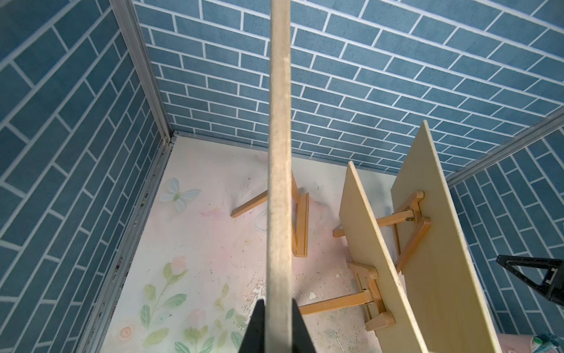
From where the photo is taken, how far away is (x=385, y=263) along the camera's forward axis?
0.307 metres

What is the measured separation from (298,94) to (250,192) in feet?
1.065

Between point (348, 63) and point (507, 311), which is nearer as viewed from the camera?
point (348, 63)

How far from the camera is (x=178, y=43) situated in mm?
498

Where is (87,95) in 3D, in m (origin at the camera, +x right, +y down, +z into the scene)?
(-0.367, -0.172, 0.385)

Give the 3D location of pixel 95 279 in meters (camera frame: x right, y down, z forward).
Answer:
(-0.434, 0.201, 0.475)

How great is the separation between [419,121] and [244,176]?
0.615 meters

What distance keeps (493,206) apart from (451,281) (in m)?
0.643

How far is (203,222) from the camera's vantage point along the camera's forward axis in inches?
23.03

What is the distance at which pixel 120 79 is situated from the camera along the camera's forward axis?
18.30 inches

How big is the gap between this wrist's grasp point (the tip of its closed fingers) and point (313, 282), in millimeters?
532

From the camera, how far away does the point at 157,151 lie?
69.3 cm

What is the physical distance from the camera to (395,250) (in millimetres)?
660

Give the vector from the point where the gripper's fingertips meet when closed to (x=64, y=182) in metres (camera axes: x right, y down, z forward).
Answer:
(-0.386, -0.063, 0.265)

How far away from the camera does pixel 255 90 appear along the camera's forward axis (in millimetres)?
595

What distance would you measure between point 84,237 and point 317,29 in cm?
67.3

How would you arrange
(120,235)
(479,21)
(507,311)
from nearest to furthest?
(479,21), (120,235), (507,311)

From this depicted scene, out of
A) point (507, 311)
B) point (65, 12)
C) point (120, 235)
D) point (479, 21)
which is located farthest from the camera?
point (507, 311)

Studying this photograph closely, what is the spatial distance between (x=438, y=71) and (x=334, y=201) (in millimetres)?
445

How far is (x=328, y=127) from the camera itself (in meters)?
0.697

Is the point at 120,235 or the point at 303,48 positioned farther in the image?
the point at 120,235

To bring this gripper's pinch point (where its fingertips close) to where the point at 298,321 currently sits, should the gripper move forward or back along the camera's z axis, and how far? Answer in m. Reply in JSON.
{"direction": "back", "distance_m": 0.019}

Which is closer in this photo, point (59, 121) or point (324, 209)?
point (59, 121)

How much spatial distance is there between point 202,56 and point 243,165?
1.047ft

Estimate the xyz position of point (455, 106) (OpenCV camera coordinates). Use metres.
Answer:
(0.552, -0.239, 0.605)

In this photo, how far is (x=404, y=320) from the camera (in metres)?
0.292

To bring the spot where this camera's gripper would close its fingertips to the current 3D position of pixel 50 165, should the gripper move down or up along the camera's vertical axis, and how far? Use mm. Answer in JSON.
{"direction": "up", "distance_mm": 89}
